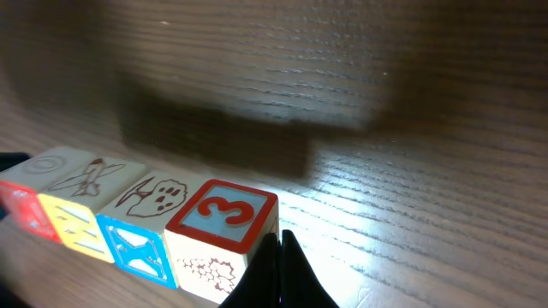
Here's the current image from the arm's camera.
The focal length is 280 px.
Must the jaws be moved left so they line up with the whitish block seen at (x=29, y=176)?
yes
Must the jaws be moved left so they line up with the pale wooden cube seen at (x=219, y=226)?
yes
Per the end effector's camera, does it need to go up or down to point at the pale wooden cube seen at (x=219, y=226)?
up
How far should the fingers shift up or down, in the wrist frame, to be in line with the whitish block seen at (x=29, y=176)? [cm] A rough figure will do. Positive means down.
-1
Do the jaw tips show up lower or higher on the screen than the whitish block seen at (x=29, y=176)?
lower
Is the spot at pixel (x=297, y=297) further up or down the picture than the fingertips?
down
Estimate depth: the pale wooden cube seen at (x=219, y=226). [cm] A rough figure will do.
9
